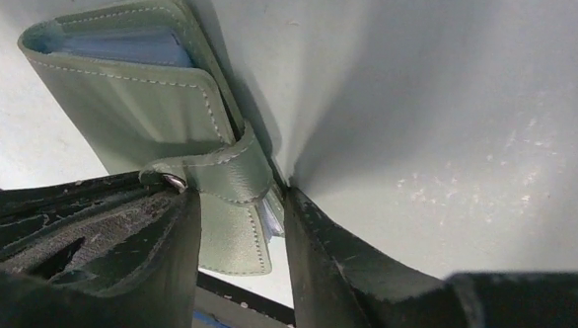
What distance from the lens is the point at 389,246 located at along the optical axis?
14.9 centimetres

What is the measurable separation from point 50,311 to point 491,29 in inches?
3.24

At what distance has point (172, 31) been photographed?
0.353 feet

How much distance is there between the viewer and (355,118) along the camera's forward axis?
11.0 cm

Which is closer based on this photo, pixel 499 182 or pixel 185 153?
pixel 499 182

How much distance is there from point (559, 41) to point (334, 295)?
0.06 meters

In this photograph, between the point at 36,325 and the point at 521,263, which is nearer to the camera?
the point at 36,325

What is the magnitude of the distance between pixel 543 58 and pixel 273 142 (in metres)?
0.07

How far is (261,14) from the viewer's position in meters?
0.10

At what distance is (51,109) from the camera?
0.18m

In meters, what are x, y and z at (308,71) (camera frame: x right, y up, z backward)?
(0.005, 0.023, -0.105)

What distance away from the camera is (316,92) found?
0.11 metres

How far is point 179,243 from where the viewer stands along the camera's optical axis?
0.10 metres

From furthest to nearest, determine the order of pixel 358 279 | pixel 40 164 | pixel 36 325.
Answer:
pixel 40 164 → pixel 358 279 → pixel 36 325

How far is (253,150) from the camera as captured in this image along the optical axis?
0.408 ft

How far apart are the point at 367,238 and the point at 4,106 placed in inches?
7.52

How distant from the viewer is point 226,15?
0.10 m

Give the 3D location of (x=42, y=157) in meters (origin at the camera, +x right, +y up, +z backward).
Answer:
(-0.146, 0.004, -0.237)

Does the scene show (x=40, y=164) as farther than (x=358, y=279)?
Yes

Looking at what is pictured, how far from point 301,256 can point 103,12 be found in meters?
0.09

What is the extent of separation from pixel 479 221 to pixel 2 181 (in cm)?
34.8

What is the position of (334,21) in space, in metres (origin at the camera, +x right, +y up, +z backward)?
(0.010, 0.031, -0.092)

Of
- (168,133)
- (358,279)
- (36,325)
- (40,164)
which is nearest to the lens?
(36,325)
